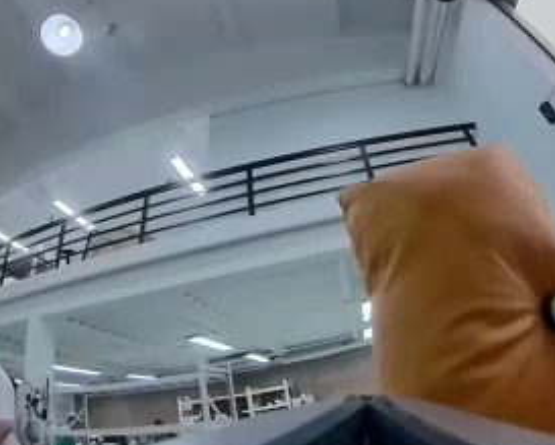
What's the range from the camera to the spot at (127, 403) in feet? Answer in JSON.
Answer: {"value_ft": 21.9}
Is the spot at (247, 372) out past 10 feet from the camera? Answer in JSON.
Answer: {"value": true}
So how far away from us is the spot at (169, 39) in this picture in feet? Answer in JSON.
Answer: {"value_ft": 13.9}
What is the depth value of the spot at (232, 318) in feet? Answer in JSON.
Answer: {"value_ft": 14.9}
Measure how far the spot at (247, 372) and the spot at (295, 1) are from each other. In feet, please. Answer in JSON.
Answer: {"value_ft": 24.1}
In this picture, how far from the camera is the spot at (352, 1) in feet? Answer in JSON.
Answer: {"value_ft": 12.1}
What's the z-distance of the spot at (214, 108) from the camera in feet? Answer in JSON.
Answer: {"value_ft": 13.7}
